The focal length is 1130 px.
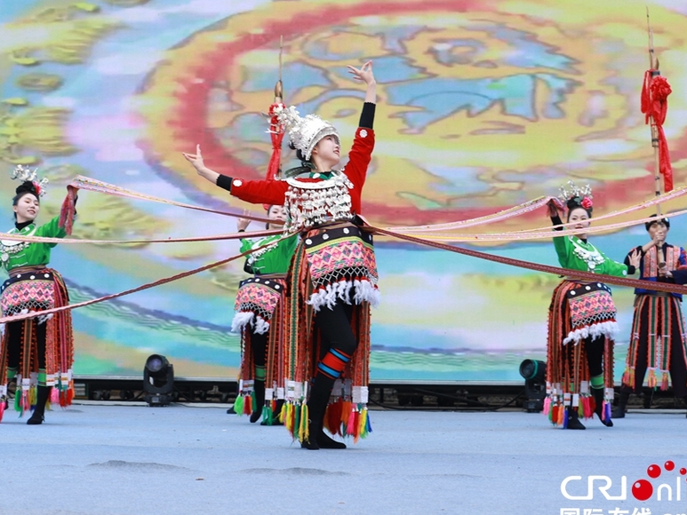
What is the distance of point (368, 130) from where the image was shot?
4.87 meters

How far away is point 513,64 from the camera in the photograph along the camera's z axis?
31.9 ft

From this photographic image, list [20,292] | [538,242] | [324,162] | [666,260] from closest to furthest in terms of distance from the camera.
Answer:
[324,162]
[20,292]
[666,260]
[538,242]

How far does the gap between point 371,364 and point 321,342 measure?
4.63 metres

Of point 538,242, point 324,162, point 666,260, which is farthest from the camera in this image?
point 538,242

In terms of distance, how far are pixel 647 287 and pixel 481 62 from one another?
20.5 feet

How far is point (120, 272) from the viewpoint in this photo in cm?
983

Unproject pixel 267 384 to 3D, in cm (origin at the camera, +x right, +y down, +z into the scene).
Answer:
(-47, 80, 706)

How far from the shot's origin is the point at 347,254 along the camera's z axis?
4.70 metres

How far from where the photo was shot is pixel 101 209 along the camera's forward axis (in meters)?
9.97

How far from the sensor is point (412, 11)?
9.81 m

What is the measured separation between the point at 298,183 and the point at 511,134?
5138mm

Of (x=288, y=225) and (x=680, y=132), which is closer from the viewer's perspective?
(x=288, y=225)

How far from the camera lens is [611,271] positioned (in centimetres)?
681

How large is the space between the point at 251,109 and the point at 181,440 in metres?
5.06

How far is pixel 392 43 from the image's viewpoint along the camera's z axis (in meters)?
9.81

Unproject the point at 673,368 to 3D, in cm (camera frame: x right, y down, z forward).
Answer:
(237, 80, 818)

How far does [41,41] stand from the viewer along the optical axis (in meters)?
10.1

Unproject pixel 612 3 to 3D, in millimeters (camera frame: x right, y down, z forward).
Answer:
(2302, -2170, 9690)

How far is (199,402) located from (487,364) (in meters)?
2.57

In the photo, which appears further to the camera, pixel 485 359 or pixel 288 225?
pixel 485 359

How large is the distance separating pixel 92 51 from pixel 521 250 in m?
4.19

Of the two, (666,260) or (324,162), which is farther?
(666,260)
